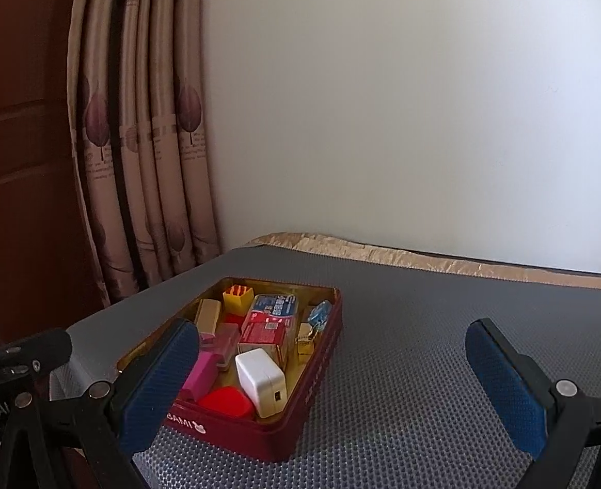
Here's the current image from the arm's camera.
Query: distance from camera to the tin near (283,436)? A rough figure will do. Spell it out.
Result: Two hundred twenty-two millimetres
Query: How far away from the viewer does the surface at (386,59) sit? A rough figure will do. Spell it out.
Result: Five hundred sixty-eight millimetres
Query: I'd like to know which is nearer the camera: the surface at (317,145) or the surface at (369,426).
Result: The surface at (369,426)
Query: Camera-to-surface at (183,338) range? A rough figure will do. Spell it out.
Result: One hundred millimetres
